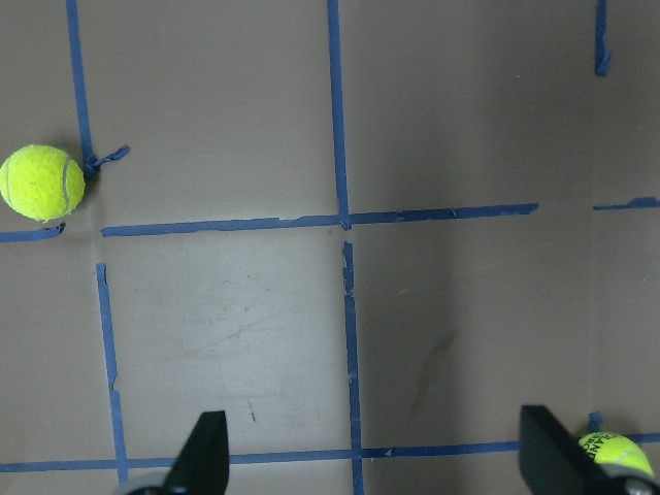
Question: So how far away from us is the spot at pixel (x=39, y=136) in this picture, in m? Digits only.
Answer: 0.451

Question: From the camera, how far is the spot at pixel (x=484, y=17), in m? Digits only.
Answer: 0.436

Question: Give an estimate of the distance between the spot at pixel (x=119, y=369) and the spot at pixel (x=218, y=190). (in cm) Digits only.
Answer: 20.8

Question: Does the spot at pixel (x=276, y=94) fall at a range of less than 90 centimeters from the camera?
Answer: Yes.

